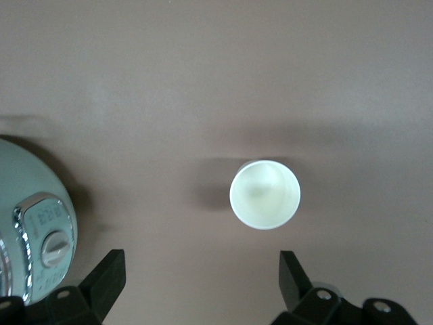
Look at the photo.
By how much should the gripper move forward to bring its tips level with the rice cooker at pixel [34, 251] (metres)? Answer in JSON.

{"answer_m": 0.10}

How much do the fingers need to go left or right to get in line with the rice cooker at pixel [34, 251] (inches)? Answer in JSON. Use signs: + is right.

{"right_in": -7}

